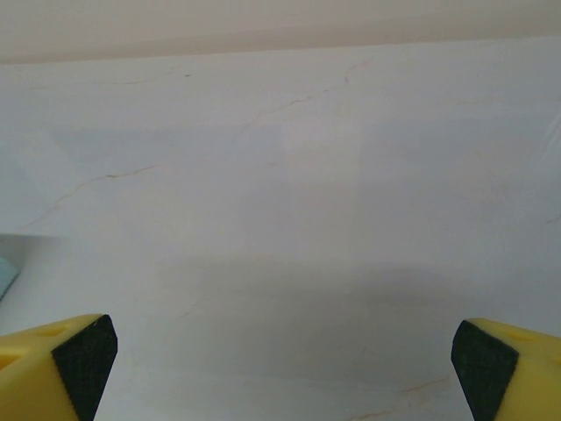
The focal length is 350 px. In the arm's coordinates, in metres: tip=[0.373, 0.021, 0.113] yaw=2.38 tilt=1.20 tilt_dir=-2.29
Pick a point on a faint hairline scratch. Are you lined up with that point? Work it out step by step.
Faint hairline scratch: at (59, 201)
Going straight down, the gripper lands at: (304, 415)
Offset right in the picture ≈ -0.205 m
Offset up in the picture ≈ 0.163 m
Picture right, in the arm's axes = (cos(yaw), sin(yaw)) = (cos(2.38), sin(2.38)) = (-0.724, 0.690)
Picture up, in the arm's axes = (-sin(yaw), cos(yaw)) = (-0.690, -0.724)
Move = offset right × picture right + offset up × picture up = -0.205 × (-0.724, 0.690) + 0.163 × (-0.690, -0.724) = (0.036, -0.259) m
New position = tip + move = (0.373, 0.021) + (0.036, -0.259) = (0.409, -0.238) m
Length of the move = √(0.036² + (-0.259)²) = 0.261 m
Lined up (within 0.02 m)? 0.261 ≥ 0.02, so no
